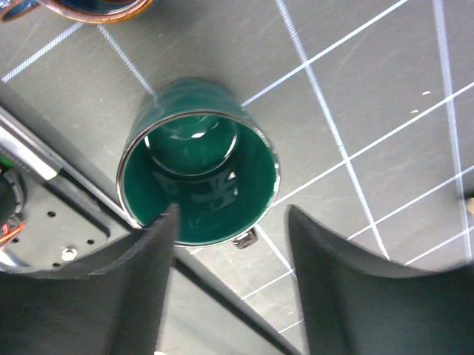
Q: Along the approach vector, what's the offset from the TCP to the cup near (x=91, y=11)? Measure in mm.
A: Around 44mm forward.
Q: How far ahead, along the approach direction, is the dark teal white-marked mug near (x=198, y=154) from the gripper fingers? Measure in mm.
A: 85mm forward.
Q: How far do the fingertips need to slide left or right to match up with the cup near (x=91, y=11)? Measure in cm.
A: Around 5.5cm left.
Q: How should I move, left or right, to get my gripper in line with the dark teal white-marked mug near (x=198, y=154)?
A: Going by the photo, left.
